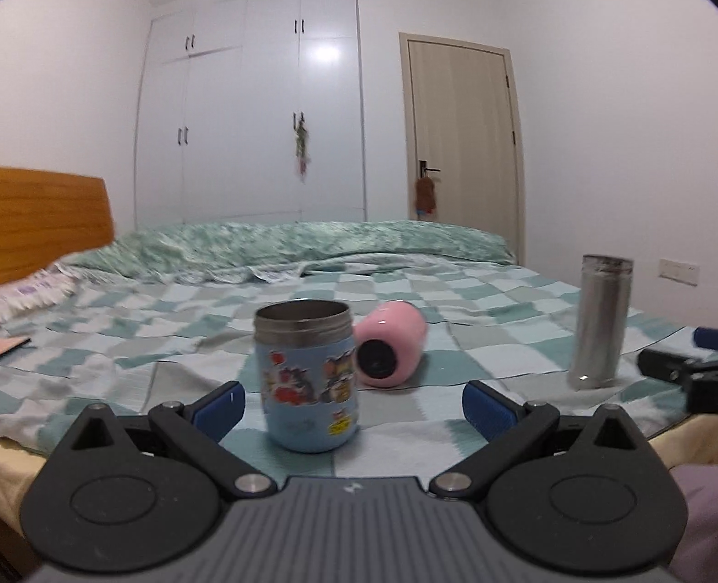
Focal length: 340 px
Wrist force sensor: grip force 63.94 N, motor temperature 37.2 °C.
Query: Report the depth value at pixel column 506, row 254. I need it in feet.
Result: 4 ft
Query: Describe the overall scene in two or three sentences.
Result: A black gripper with blue pads reaches over a bed in a bright room with white walls. Three cylindrical containers are on the bed: one blue, one pink lying on its side, and one silver. Behind the bed are a tall white wardrobe and a closed door.
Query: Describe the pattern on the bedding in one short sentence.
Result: The bedding has a checkered pattern of green and white squares.
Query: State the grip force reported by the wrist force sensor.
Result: The grip force is 63.94 N.
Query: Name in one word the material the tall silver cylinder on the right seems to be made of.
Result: Metal
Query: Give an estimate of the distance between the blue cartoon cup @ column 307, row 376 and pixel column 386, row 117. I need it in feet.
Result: 8 ft
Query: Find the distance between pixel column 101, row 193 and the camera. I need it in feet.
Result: 5 ft
